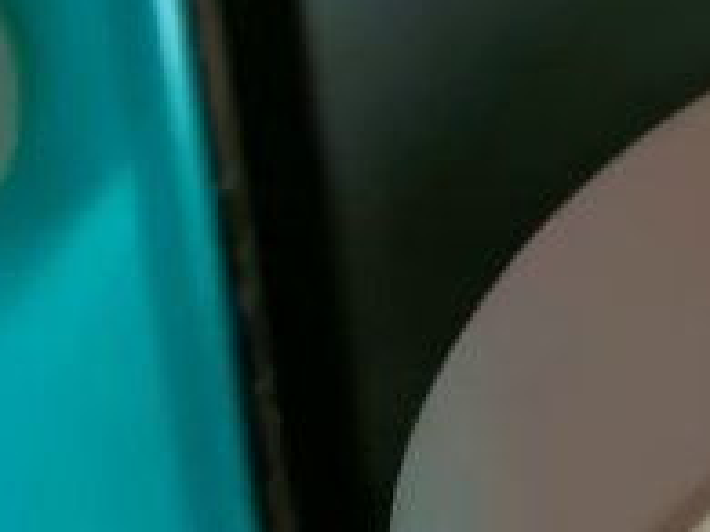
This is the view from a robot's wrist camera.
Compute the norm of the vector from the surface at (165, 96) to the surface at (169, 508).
Around 8.1 centimetres.
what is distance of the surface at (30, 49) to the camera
Around 21.5 centimetres.
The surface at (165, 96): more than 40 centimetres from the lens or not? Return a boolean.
False
